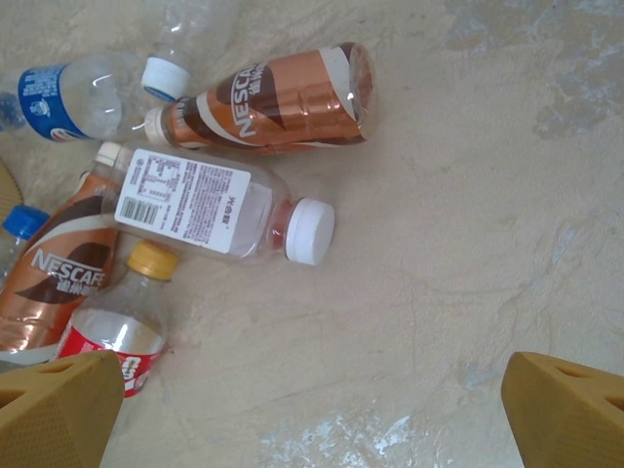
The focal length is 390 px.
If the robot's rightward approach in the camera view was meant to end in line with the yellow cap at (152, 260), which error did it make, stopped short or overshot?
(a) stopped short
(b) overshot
(b) overshot

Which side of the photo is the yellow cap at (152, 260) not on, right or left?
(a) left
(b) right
(b) right

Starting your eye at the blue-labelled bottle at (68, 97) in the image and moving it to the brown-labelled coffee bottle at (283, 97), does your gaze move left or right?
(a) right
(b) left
(a) right

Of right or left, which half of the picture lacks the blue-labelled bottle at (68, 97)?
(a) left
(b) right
(b) right

